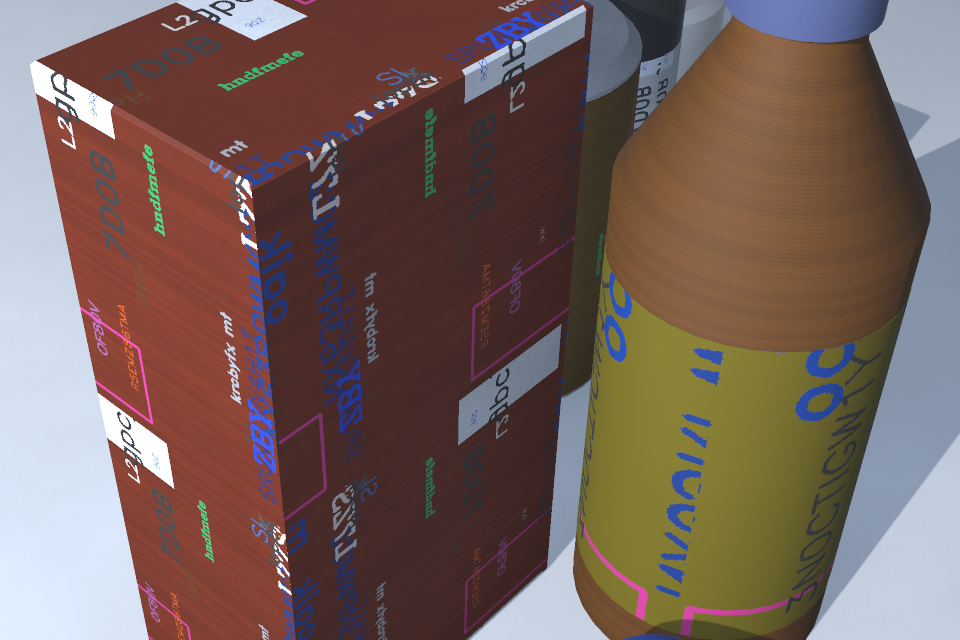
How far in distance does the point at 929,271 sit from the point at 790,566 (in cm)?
18.9

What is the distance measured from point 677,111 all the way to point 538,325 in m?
0.057

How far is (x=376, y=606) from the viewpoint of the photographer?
296mm

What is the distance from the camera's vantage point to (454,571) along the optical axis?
0.318 meters

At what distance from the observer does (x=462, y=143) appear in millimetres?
245

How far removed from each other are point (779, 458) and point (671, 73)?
0.172 meters

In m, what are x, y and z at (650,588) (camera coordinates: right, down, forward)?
(0.040, 0.063, 0.322)

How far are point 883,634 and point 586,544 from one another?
0.080 meters

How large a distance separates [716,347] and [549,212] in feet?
0.143

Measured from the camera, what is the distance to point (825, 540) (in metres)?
0.316

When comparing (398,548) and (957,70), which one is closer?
(398,548)

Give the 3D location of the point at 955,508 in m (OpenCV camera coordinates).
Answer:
(0.133, 0.053, 0.382)

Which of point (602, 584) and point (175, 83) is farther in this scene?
point (602, 584)

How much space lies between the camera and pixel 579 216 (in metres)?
0.366

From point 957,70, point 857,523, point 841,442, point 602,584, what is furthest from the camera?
point 957,70

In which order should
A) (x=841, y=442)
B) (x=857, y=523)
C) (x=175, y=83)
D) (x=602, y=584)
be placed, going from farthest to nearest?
(x=857, y=523)
(x=602, y=584)
(x=841, y=442)
(x=175, y=83)

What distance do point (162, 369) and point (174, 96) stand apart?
2.23 inches

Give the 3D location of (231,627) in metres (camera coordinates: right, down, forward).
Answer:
(-0.054, 0.067, 0.296)

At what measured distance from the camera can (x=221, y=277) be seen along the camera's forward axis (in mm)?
226

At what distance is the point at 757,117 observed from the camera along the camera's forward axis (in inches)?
10.01

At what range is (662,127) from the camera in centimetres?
27.1

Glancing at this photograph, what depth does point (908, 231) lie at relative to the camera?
10.46 inches
